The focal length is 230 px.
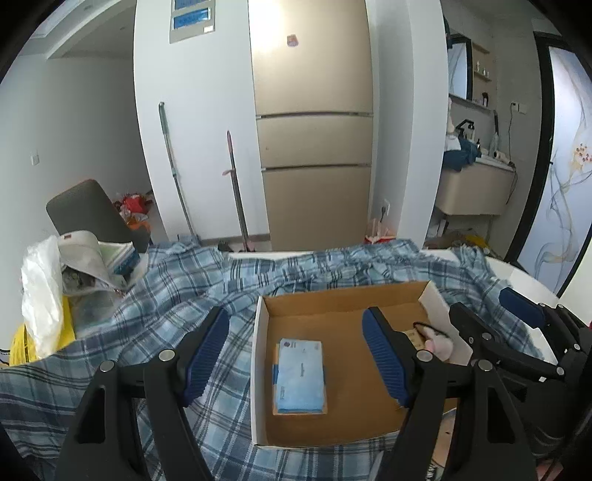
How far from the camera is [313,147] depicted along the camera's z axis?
0.940 meters

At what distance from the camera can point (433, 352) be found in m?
0.208

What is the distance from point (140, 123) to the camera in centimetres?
115.8

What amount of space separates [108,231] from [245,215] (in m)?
1.061

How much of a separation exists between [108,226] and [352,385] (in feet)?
3.264

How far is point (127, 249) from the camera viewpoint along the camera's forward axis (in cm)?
39.1

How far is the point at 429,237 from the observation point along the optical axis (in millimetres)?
1747

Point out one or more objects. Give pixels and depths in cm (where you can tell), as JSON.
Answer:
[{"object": "fridge", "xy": [315, 122], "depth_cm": 87.3}, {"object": "blue tissue pack", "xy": [300, 373], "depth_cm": 18.6}, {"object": "grey chair", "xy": [88, 211]}, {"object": "blue plaid shirt", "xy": [155, 296], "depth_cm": 29.9}, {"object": "open cardboard box", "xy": [344, 299], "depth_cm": 29.1}]

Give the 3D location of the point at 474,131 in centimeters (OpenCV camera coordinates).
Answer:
(142.8, -94.4, 120.5)

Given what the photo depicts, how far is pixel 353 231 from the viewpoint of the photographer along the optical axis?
1.200 meters

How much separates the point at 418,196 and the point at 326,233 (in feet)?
1.979

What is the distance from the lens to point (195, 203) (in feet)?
5.167

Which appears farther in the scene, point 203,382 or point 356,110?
point 356,110

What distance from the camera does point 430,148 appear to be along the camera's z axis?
1003 mm

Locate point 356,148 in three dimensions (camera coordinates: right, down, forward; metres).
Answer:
(0.275, -0.465, 0.944)

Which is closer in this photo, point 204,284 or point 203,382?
point 203,382

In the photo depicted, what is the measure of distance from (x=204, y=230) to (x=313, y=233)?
979mm

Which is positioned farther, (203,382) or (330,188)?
(330,188)
